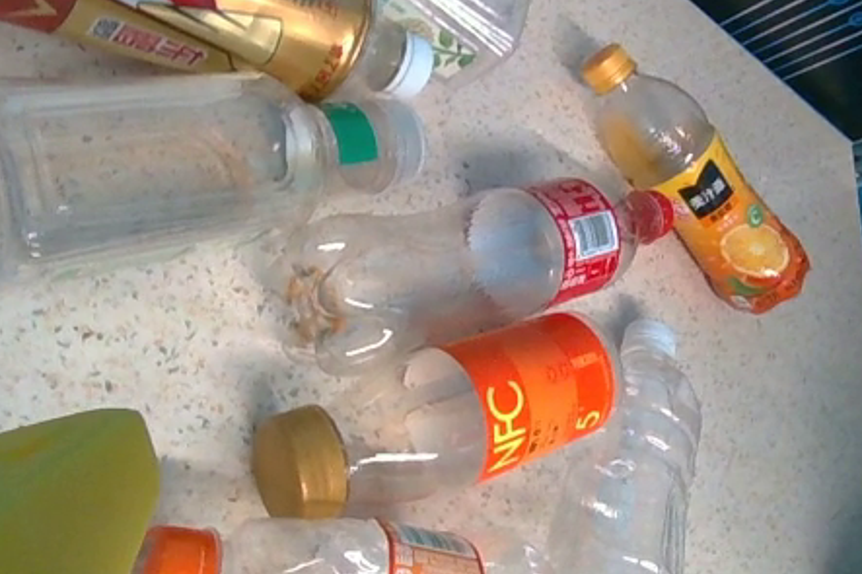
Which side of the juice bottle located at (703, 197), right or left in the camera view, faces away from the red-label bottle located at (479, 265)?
Right
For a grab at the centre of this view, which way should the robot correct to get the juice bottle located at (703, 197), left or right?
Right
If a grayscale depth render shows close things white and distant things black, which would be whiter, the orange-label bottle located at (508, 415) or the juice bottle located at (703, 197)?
The orange-label bottle
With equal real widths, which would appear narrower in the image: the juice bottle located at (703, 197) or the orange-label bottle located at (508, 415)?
The juice bottle
